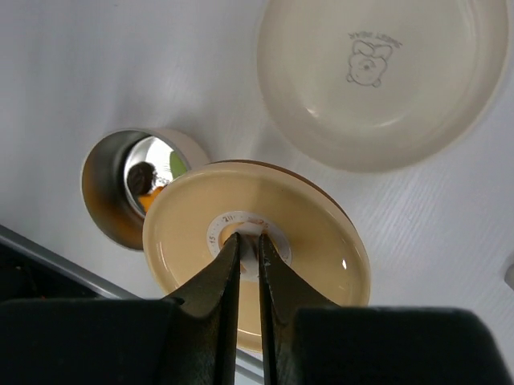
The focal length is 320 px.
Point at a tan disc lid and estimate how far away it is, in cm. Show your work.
Location: (220, 200)
Edge pixels: (144, 223), (359, 238)
Span in the image = sqrt((359 - 144)^2 + (238 - 223)^2) = 216 px
True span ≈ 10.3 cm
Distance = focal length * true span / span in the image = 320 * 10.3 / 216 = 15.3 cm
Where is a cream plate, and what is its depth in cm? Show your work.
Location: (372, 83)
Edge pixels: (260, 85), (496, 85)
Span in the image = 496 - 260 = 236 px
True span ≈ 18.9 cm
Distance = focal length * true span / span in the image = 320 * 18.9 / 236 = 25.6 cm
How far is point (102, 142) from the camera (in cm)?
28.4
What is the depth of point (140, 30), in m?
0.311
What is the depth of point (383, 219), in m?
0.306
